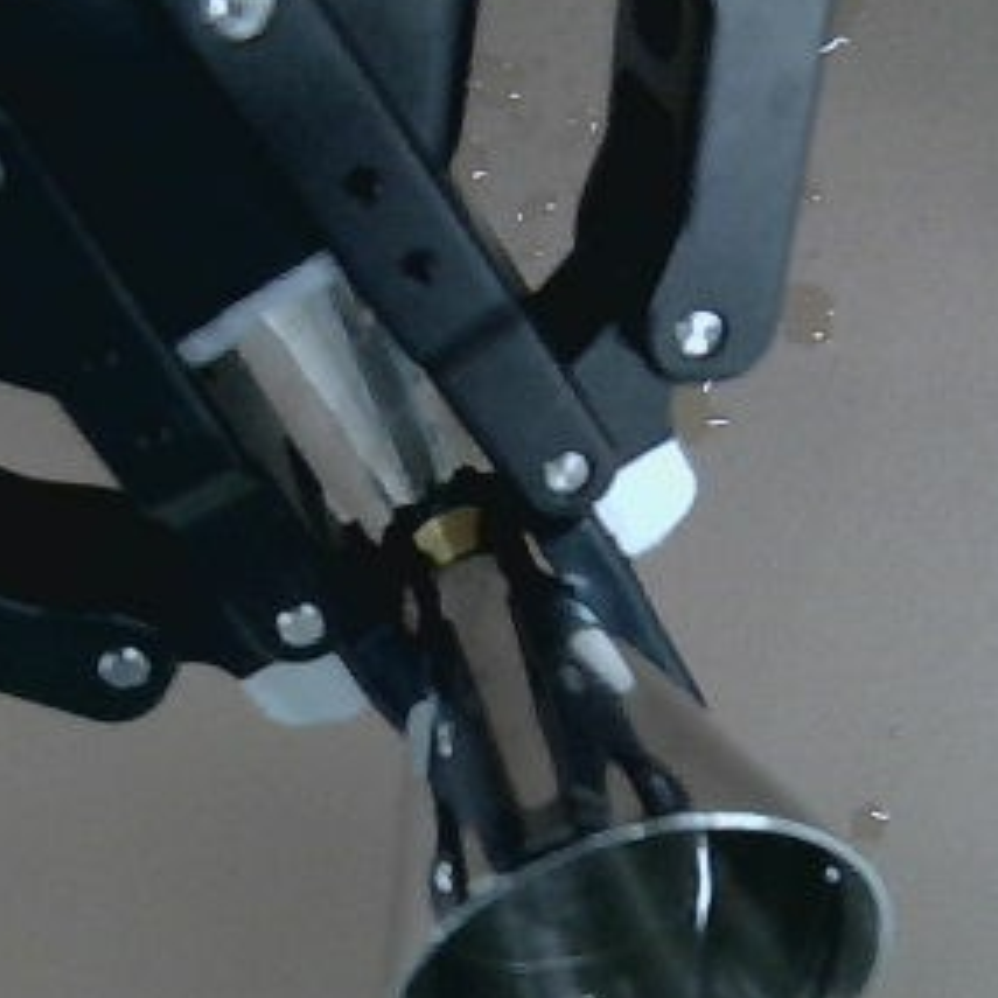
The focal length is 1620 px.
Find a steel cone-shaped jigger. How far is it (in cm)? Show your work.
Position in the image: (635, 929)
Endpoints: (434, 828), (857, 855)
Size in the image = √((857 − 434)² + (855 − 828)²) = 424 px
Actual size ≈ 3.8 cm
Distance = focal length × actual size ÷ size in the image = 1620 × 3.8 ÷ 424 = 14.5 cm
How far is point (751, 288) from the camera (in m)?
0.156
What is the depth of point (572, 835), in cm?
13.5
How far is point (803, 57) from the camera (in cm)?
14.4
